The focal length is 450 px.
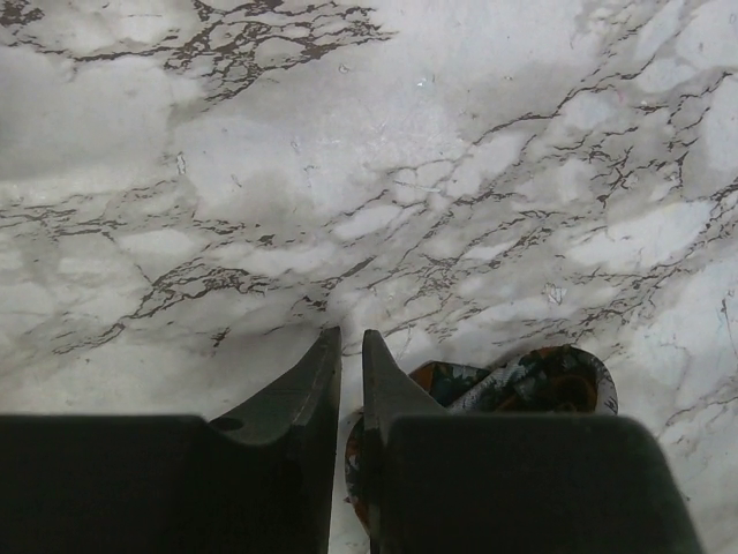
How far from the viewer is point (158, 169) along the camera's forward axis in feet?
0.443

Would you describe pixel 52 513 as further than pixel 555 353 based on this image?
No

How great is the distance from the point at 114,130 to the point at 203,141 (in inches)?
0.96

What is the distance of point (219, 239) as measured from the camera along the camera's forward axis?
0.144 meters

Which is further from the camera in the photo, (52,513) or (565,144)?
(565,144)

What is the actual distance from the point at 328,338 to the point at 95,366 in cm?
7.5

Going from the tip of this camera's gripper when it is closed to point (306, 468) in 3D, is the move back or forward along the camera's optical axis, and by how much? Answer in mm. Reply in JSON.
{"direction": "back", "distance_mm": 72}

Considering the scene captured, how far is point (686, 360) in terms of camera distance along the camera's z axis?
8.46 inches

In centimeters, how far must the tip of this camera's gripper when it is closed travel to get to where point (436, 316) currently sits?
3.9

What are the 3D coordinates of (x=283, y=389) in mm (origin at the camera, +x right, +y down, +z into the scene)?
(-19, 22, 93)

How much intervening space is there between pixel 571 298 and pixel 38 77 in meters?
0.196

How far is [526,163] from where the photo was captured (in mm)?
170

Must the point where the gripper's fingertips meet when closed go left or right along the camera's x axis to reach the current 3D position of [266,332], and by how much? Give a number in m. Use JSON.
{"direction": "left", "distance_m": 0.029}

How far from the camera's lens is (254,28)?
0.443ft

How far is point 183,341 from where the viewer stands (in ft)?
0.483

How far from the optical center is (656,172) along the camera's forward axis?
18.7 cm

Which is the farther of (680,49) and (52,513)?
(680,49)

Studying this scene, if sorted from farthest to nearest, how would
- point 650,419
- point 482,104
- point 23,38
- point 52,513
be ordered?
point 650,419 > point 482,104 > point 23,38 > point 52,513

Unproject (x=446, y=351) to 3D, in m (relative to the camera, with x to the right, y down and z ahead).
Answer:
(0.029, 0.027, 0.176)

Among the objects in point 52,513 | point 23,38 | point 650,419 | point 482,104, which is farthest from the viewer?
point 650,419

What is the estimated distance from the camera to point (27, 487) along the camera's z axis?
3.0 centimetres

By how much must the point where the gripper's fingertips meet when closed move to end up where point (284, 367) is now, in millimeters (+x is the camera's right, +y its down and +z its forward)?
(-24, 11, 10)

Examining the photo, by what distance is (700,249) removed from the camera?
0.667 ft

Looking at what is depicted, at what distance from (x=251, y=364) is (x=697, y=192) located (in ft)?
0.656

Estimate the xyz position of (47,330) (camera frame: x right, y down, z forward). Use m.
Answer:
(-0.098, 0.015, 0.135)

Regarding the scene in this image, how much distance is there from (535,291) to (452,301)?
0.121 feet

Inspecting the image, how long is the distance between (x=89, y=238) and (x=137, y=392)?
2.03 inches
